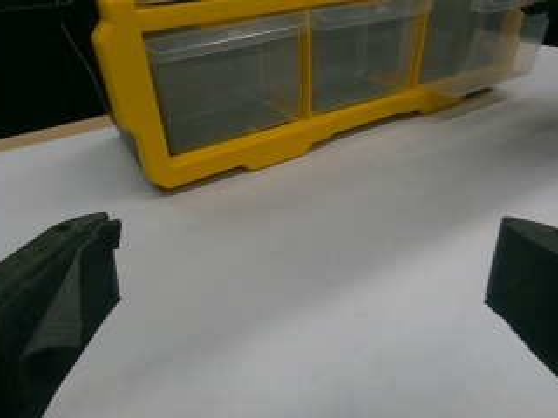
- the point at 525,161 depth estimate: 299mm
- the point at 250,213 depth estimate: 255mm
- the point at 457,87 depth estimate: 363mm
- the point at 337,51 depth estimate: 302mm
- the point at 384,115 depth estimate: 352mm
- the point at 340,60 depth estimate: 308mm
